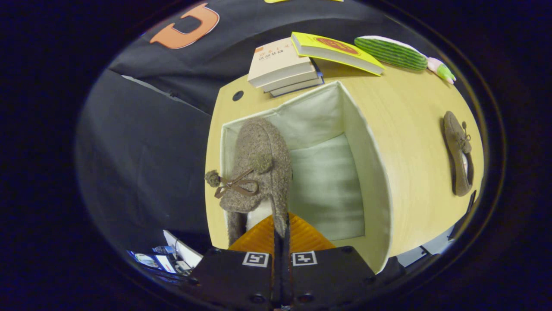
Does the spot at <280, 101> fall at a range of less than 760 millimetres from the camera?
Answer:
yes
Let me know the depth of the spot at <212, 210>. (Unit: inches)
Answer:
16.0 inches
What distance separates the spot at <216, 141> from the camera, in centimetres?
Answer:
46.9 centimetres
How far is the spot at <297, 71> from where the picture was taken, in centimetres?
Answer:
27.3 centimetres
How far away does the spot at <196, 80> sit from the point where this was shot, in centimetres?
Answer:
48.8 centimetres
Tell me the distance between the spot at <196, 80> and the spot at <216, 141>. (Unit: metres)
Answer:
0.409 metres
